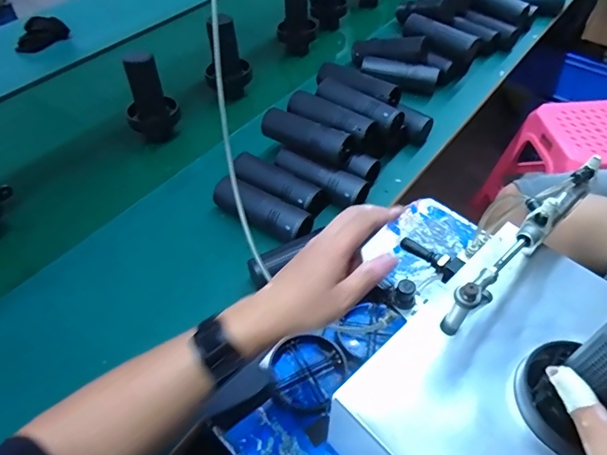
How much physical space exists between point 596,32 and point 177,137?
1467mm

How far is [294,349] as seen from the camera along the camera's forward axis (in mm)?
586

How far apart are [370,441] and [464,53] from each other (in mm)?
804

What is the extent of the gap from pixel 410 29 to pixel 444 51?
0.096 m

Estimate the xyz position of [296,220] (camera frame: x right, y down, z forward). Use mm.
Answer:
(-11, -11, 657)

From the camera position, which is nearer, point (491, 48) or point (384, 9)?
point (491, 48)

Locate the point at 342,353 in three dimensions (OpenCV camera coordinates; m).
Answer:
(0.052, 0.169, 0.588)

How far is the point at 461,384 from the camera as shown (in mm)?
408

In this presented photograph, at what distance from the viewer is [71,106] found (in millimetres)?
1052

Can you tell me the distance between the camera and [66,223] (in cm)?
75.9

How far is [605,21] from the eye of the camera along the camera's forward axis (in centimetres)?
144.2

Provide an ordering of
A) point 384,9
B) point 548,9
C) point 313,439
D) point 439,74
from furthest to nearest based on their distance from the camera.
point 384,9
point 548,9
point 439,74
point 313,439

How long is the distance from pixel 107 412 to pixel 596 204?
652 mm

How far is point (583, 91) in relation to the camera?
1640mm

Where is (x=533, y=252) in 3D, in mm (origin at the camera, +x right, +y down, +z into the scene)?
(262, 28, 501)

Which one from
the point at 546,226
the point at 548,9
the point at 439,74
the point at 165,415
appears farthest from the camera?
the point at 548,9

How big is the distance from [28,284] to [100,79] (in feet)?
2.028

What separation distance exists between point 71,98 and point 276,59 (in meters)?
0.509

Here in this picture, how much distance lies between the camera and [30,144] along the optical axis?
41.59 inches

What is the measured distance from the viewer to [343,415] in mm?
520

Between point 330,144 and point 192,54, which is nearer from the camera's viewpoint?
point 330,144

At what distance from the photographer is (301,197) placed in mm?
688

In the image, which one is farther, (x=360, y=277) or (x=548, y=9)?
(x=548, y=9)
